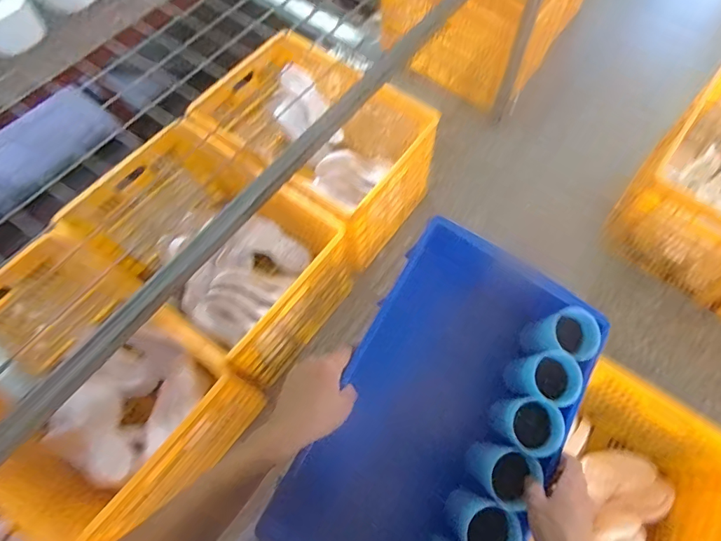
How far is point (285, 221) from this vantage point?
1525 mm

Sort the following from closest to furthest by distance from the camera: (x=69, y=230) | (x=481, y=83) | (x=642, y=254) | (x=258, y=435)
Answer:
1. (x=258, y=435)
2. (x=69, y=230)
3. (x=642, y=254)
4. (x=481, y=83)

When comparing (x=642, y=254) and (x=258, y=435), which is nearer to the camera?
(x=258, y=435)

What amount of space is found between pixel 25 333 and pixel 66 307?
0.397ft

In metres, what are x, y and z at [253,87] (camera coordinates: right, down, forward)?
(-0.357, -0.628, 1.510)

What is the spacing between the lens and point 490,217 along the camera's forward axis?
168.7 cm

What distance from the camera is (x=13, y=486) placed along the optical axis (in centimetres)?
115.2

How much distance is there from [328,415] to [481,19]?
184.6 cm

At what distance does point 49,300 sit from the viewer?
139.6cm

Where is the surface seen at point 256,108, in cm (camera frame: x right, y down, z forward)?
(-36.5, -58.2, 158.7)

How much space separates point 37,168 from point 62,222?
15.89 inches

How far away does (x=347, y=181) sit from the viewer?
5.199ft

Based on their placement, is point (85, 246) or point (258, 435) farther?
point (85, 246)

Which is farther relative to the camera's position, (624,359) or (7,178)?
(7,178)

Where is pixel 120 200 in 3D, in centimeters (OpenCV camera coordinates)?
(-70.1, -20.9, 134.4)

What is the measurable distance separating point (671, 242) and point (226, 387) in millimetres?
1406

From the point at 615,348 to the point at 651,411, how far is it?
383 mm

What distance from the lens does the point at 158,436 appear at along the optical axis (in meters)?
1.139

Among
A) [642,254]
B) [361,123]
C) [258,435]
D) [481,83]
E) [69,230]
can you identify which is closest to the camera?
[258,435]

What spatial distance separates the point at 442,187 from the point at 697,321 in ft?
3.331

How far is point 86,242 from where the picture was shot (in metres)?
1.340

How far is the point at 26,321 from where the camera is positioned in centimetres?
137.9

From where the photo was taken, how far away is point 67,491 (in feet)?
3.825
